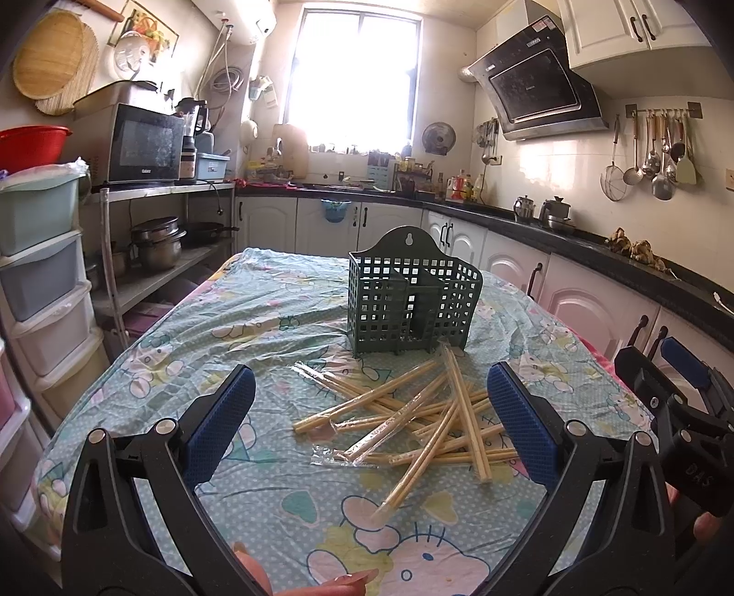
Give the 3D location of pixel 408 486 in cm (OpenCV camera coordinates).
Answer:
(3.1, 14.5, 17.3)

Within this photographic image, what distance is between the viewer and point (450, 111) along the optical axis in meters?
2.051

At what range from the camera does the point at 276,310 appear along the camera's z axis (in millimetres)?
459

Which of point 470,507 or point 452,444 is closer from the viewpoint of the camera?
point 470,507

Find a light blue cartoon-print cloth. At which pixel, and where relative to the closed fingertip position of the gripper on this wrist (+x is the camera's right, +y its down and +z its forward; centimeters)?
(230, 330), offset (-19.9, 2.1, 24.7)

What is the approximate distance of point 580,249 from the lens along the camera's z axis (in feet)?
1.776

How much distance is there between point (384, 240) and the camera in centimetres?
39.6

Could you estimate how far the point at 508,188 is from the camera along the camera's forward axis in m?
1.693

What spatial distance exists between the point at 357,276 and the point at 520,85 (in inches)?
64.54

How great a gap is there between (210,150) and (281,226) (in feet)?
2.374

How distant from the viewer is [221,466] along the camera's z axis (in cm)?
17.9

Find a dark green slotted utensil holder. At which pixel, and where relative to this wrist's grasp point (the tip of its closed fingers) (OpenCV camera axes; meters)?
(411, 298), offset (0.058, -0.027, 0.236)

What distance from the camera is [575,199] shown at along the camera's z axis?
107.7 centimetres

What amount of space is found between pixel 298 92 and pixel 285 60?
0.354 meters

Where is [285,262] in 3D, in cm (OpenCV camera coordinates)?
(-21.5, -8.1, 72.5)

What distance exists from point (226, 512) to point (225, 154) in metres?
1.810

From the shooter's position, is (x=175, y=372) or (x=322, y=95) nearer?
(x=175, y=372)

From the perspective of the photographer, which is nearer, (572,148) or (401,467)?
(401,467)

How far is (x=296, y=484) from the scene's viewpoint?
180 millimetres
